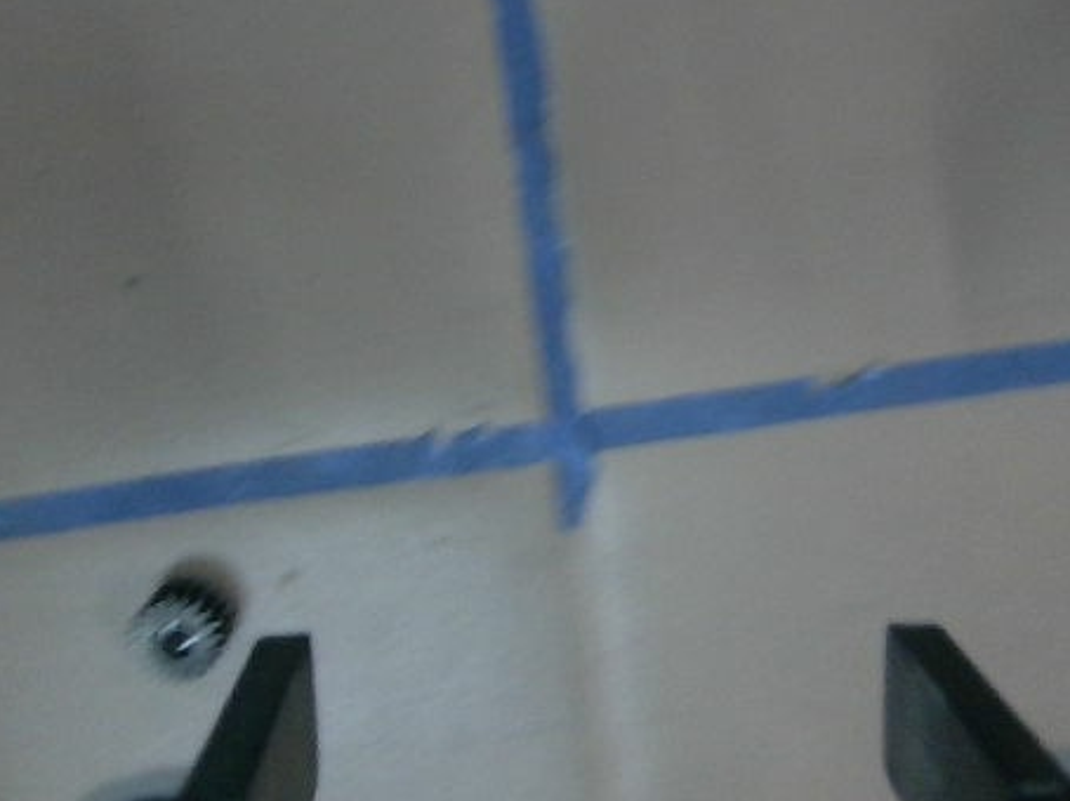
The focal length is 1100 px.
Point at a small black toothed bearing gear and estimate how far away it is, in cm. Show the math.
Pixel: (182, 627)
Endpoints: (150, 597), (217, 657)
Apparent span = √((217 − 150)² + (657 − 597)²) = 90 px
Actual span ≈ 2.1 cm
Distance = focal length × actual span ÷ apparent span = 1100 × 2.1 ÷ 90 = 25.7 cm
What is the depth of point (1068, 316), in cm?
23.7
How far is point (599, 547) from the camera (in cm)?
25.3
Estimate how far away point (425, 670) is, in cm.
26.1
